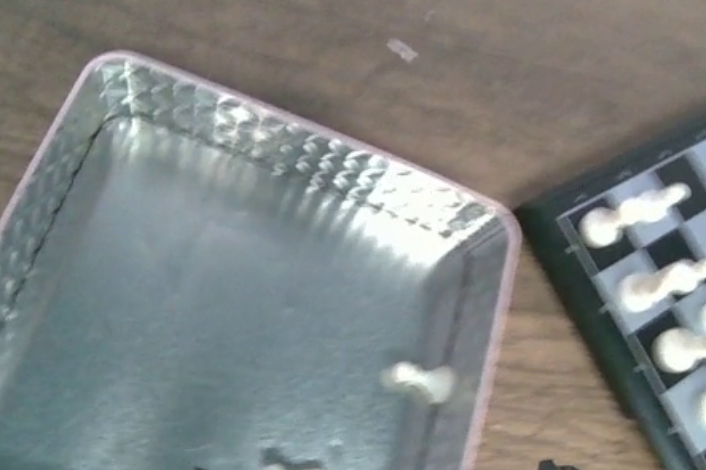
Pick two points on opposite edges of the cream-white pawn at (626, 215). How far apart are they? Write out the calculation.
True size ≈ 5.7 cm
Edges: (581, 235), (688, 189)
Apparent size = √((688 − 581)² + (235 − 189)²) = 116 px
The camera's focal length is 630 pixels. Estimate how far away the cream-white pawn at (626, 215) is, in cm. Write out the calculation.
Distance = focal length × true size / apparent size = 630 × 5.7 / 116 = 31.0 cm
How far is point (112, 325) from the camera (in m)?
0.241
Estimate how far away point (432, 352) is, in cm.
27.6
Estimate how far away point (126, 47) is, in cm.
27.4
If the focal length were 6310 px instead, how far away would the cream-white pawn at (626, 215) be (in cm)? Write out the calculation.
Distance = focal length × true size / apparent size = 6310 × 5.7 / 116 = 310.1 cm
